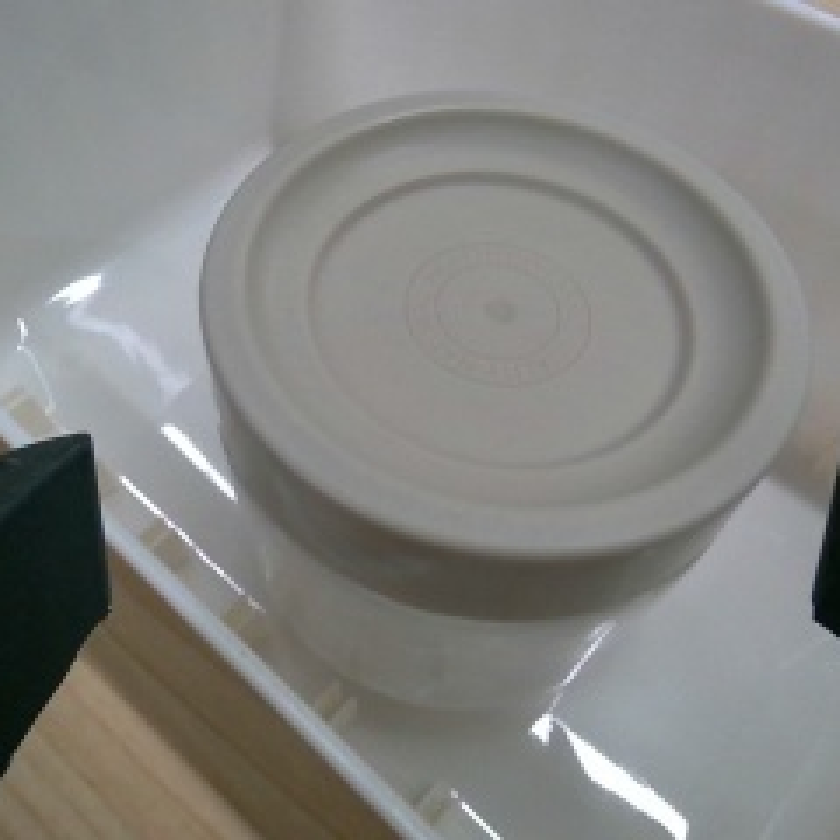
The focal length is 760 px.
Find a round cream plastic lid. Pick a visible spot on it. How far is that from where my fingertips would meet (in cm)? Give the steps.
Where the fingertips would meet: at (450, 463), depth ≈ 11.2 cm
Round cream plastic lid: at (502, 306), depth ≈ 10.3 cm
Forward = object depth − fingertip depth = 10.3 − 11.2 = -0.9 cm
Right of the fingertips ≈ 0.6 cm
Down from the fingertips ≈ -2.2 cm
Straight-line distance = √(forward² + right² + down²) = √((-0.9)² + 0.6² + (-2.2)²) = 2.5 cm
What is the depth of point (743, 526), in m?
0.180
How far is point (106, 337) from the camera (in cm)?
20.4
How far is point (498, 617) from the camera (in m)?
0.090
